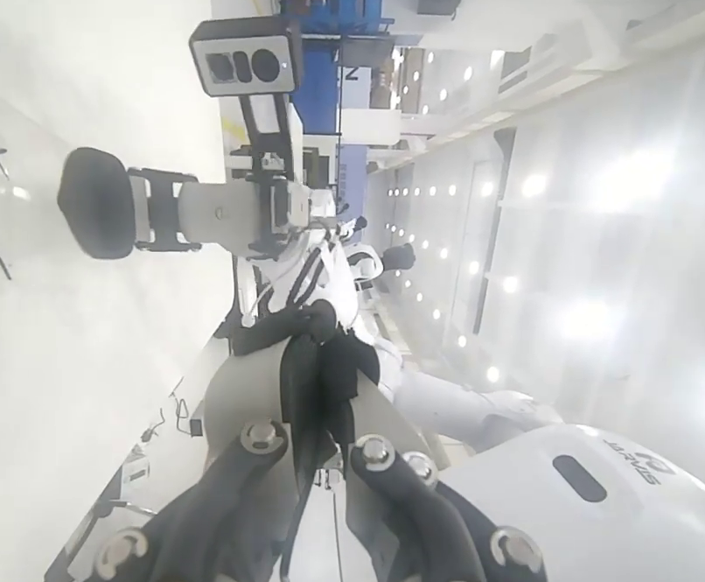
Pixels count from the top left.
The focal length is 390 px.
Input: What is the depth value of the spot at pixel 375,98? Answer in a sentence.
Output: I'd estimate 594 cm.
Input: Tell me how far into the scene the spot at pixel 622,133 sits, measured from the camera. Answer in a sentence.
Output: It's about 467 cm away.
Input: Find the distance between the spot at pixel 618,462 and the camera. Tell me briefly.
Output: 40 cm from the camera.
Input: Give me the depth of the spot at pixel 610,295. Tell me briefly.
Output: Close to 459 cm.
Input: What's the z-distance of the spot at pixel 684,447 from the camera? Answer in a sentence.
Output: I'd estimate 386 cm.
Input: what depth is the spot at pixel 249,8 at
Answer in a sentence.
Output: I'd say 372 cm.
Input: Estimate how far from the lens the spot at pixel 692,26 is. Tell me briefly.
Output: Roughly 413 cm from the viewpoint.
